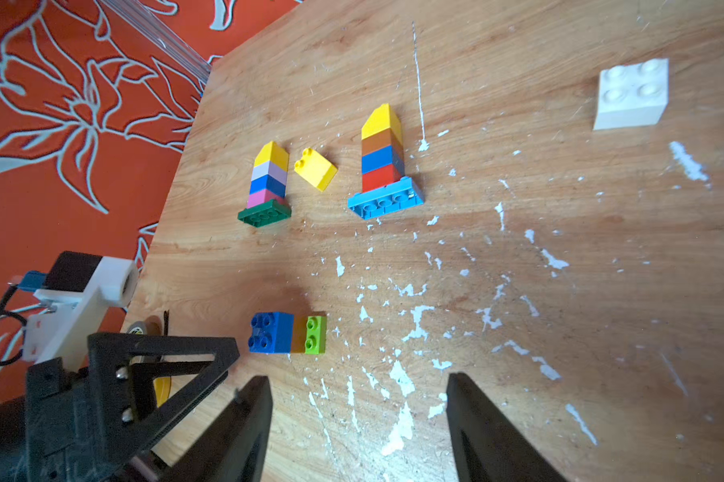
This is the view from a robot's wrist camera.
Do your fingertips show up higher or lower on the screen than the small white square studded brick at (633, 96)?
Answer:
lower
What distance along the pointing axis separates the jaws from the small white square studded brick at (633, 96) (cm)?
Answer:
approximately 13.1 cm
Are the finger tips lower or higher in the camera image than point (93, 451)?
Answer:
higher
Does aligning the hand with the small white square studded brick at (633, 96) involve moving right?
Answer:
yep
